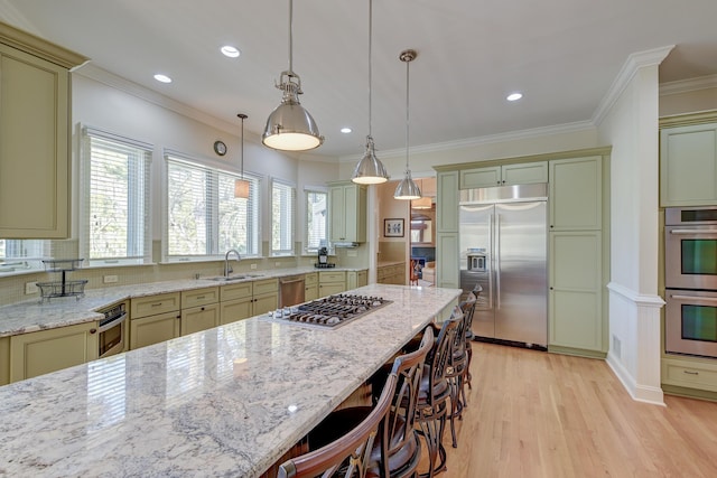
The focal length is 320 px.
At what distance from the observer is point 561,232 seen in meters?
3.85

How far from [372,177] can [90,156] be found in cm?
266

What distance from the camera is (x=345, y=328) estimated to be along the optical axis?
178 centimetres

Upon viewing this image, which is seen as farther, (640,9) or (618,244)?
(618,244)

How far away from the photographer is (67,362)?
199cm

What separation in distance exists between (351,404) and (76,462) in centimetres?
122

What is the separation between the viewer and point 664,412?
8.38ft

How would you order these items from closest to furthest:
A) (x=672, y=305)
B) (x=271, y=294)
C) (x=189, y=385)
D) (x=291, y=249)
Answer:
(x=189, y=385) < (x=672, y=305) < (x=271, y=294) < (x=291, y=249)

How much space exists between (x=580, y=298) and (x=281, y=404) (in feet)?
13.2

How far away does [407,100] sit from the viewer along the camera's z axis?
349 centimetres

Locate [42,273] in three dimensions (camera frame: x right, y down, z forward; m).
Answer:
(-2.58, 0.28, 2.58)

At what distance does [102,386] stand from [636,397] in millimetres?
3760

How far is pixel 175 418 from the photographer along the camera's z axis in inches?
34.1

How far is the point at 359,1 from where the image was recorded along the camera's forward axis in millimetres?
2133

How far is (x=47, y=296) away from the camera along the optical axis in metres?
2.45

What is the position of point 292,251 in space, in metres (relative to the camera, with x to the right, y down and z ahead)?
(-1.15, 0.22, 5.57)

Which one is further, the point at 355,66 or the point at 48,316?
the point at 355,66

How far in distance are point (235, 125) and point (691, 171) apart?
197 inches

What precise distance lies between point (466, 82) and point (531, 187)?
1.63 m

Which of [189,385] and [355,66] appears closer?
[189,385]

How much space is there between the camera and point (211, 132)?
4172 mm

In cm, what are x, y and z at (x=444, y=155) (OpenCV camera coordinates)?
(140, -137, 516)

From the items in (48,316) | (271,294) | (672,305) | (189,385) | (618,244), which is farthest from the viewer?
(271,294)
